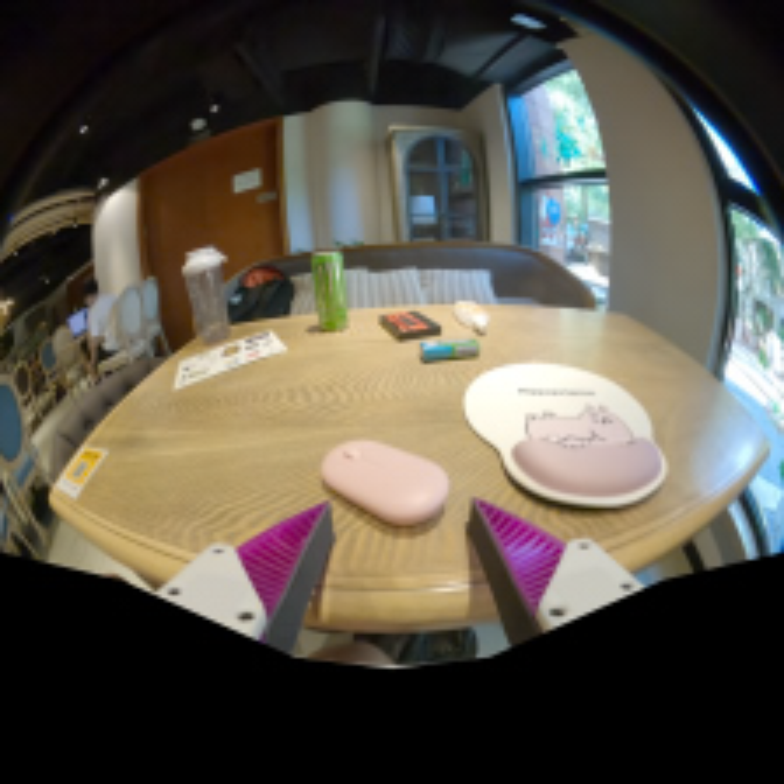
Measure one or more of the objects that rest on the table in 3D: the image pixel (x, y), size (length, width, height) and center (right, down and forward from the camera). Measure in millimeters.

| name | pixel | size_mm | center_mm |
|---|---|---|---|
| pink computer mouse | [397, 488] | [95, 52, 23] | [-6, 68, 217] |

